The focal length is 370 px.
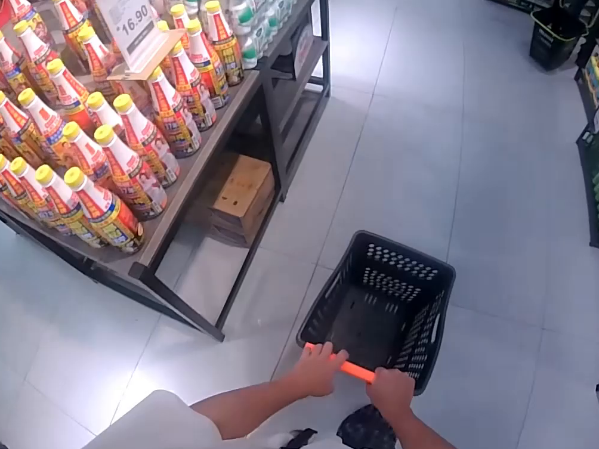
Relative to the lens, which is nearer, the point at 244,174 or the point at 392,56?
the point at 244,174

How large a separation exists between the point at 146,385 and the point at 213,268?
0.676 metres

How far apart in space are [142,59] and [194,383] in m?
1.399

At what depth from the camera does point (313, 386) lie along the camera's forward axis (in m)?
0.632

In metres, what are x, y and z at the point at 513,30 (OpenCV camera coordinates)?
(1.895, -1.613, 2.463)

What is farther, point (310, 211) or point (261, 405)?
point (310, 211)

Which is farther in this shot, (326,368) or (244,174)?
(244,174)

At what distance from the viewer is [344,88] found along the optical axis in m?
2.378

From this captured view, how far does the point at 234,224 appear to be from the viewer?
5.041 ft

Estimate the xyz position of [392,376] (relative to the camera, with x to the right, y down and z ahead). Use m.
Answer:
(0.185, 0.293, 0.659)

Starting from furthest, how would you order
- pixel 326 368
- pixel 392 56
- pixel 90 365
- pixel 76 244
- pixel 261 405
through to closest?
pixel 392 56
pixel 90 365
pixel 76 244
pixel 326 368
pixel 261 405

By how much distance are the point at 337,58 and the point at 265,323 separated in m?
2.009

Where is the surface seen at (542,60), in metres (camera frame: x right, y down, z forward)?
(1.965, -1.250, 2.236)

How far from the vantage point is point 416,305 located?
1466 mm

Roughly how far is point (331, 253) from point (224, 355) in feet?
2.256

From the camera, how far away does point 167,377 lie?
5.055 ft

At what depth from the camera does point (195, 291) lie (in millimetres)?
1785

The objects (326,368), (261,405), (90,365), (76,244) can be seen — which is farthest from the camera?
(90,365)

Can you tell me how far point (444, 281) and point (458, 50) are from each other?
1.873 meters

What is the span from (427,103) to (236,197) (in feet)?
4.484

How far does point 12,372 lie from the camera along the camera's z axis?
4.707ft

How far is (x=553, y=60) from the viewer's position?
2.247 metres

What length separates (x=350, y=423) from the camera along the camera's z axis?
114.1 cm
